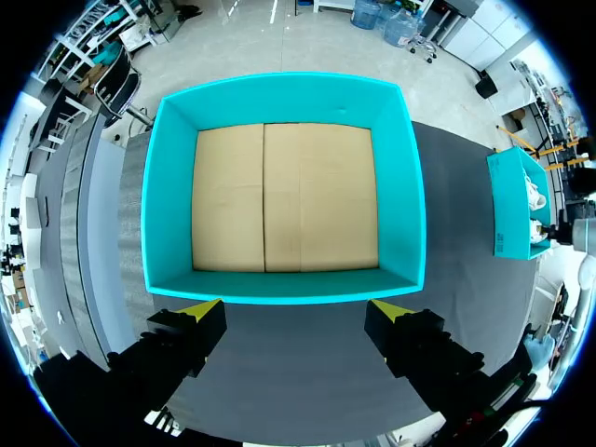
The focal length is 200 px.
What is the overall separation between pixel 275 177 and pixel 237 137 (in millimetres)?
113

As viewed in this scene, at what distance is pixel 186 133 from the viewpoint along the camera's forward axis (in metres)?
0.299

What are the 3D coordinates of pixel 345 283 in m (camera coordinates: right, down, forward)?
(0.067, 0.076, 0.258)

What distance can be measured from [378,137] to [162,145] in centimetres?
37.0

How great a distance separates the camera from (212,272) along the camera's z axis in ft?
1.083

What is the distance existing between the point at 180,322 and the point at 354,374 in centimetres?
45.0

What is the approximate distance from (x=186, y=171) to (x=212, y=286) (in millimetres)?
218

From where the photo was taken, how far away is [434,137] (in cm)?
35.0

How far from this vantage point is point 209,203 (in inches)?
13.40

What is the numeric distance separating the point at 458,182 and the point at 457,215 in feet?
0.277

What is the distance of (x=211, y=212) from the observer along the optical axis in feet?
1.117

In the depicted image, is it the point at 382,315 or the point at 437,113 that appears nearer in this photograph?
the point at 382,315

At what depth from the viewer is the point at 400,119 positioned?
22.3 centimetres

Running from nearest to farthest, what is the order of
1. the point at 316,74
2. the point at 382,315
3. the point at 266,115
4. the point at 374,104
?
1. the point at 382,315
2. the point at 316,74
3. the point at 374,104
4. the point at 266,115

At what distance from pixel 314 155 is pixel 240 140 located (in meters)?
0.144

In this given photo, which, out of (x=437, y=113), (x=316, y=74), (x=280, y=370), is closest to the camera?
(x=316, y=74)

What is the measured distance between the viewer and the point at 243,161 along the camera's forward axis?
1.116 feet

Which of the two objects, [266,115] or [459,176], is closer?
[266,115]

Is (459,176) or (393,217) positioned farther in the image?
(459,176)

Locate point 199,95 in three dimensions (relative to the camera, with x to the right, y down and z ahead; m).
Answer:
(-0.149, -0.205, 0.225)

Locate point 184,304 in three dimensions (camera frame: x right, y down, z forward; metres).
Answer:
(-0.234, 0.159, 0.344)

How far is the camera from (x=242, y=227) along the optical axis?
1.116 feet

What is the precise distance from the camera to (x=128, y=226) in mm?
347
